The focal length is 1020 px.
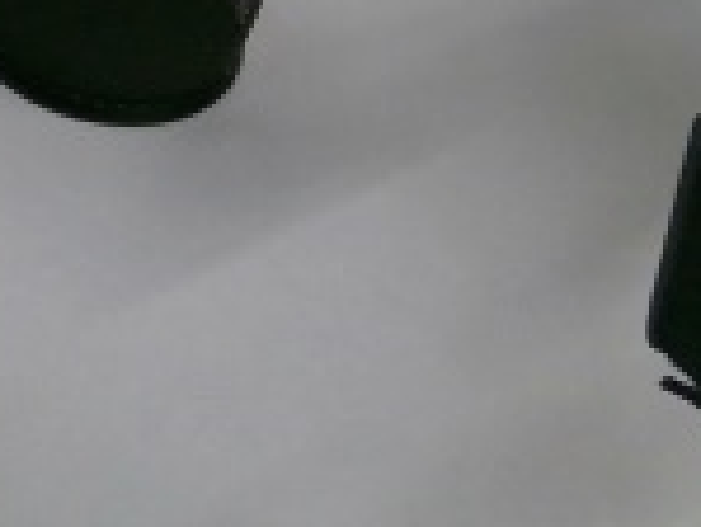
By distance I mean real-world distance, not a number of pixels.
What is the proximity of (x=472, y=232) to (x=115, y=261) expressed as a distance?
10.1 centimetres

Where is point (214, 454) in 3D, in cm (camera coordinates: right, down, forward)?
(-2.8, 3.9, 21.2)

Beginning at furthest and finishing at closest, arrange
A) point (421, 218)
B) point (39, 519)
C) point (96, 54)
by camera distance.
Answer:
1. point (421, 218)
2. point (96, 54)
3. point (39, 519)

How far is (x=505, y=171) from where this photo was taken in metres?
0.31

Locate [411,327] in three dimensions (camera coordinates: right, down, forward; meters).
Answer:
(0.013, 0.015, 0.256)

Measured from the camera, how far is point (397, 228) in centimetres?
27.6

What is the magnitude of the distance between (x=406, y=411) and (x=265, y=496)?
43mm

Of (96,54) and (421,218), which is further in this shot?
(421,218)

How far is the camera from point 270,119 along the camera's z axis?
0.28 meters

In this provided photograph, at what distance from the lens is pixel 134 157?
255 millimetres

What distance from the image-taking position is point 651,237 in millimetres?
314

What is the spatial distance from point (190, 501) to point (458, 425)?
6.7 centimetres

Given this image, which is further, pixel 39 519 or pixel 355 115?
pixel 355 115

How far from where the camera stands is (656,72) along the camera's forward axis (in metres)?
0.37

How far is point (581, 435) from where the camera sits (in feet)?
0.84

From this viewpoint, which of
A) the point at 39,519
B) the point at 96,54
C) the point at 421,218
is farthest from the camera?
the point at 421,218

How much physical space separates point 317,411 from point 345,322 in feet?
0.09

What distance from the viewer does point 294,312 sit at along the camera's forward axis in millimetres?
244

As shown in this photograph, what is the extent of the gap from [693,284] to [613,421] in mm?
174

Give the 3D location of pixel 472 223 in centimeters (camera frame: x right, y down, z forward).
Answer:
(3.1, -1.1, 28.9)

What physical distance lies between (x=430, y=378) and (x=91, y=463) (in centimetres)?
8.4

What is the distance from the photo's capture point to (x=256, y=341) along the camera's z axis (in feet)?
0.77
